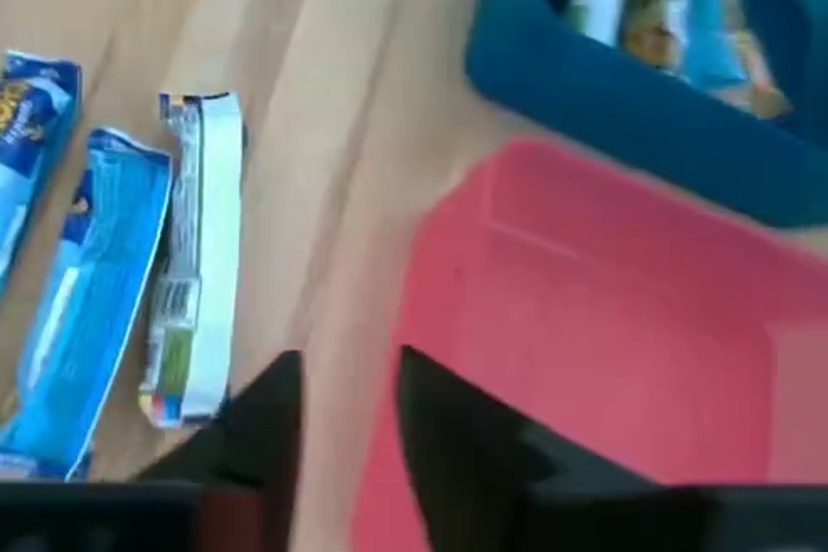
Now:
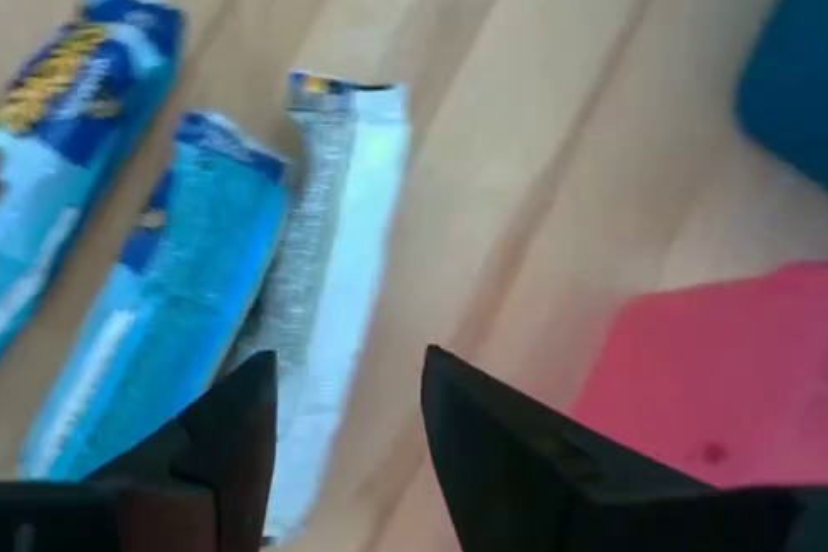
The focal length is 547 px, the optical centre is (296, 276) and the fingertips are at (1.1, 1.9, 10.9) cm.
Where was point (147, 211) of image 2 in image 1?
[76, 202]
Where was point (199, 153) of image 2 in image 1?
[105, 155]
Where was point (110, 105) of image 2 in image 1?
[38, 131]
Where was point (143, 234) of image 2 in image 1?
[76, 217]
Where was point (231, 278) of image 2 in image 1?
[141, 234]
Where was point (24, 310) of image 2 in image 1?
out of view
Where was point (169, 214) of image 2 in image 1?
[91, 200]
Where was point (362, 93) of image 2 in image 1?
[208, 101]
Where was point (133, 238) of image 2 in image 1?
[69, 221]
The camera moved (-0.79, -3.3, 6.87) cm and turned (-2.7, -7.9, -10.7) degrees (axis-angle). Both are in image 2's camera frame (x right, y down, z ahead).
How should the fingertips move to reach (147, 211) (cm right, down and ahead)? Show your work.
Match in image 1: (76, 202)
Lens distortion: small
Without the rotation = (76, 202) rotated by (2.7, 7.9, 10.7) degrees = (177, 148)
Parallax in y = 148 - 211 = -63 px
Pixels from centre = 148 - 276 = -128 px
Depth = (focal length · move down - pixels from centre · move ahead) / parallax = (547 · (-3.3) - (-128) · 6.87) / (-63) = (-1805.1 - (-879.36)) / (-63) = -925.74 / (-63) = 14.7 cm
Right of the camera = (x - centre x) · depth / focal length = (147 - 296) · 14.7 / 547 = -4.0 cm
Down from the camera = (y - centre y) · depth / focal length = (211 - 276) · 14.7 / 547 = -1.7 cm
Offset = (right, down, depth) - fingertips = (-4.0, -1.7, 14.7) - (1.1, 1.9, 10.9) = (-5.1, -3.6, 3.8) cm
Would closing now pinch that exact spot? no
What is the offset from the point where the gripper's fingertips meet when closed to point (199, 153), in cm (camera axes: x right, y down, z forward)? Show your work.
Match in image 1: (105, 155)
Lens distortion: small
Without the rotation = (105, 155) rotated by (2.7, 7.9, 10.7) degrees = (211, 107)
Parallax in y = 107 - 153 = -46 px
Pixels from centre = 107 - 276 = -169 px
Depth = (focal length · move down - pixels from centre · move ahead) / parallax = (547 · (-3.3) - (-169) · 6.87) / (-46) = (-1805.1 - (-1161.03)) / (-46) = -644.07 / (-46) = 14.0 cm
Right of the camera = (x - centre x) · depth / focal length = (199 - 296) · 14.0 / 547 = -2.5 cm
Down from the camera = (y - centre y) · depth / focal length = (153 - 276) · 14.0 / 547 = -3.1 cm
Offset = (right, down, depth) - fingertips = (-2.5, -3.1, 14.0) - (1.1, 1.9, 10.9) = (-3.6, -5.0, 3.1) cm
Would closing now pinch that exact spot? no
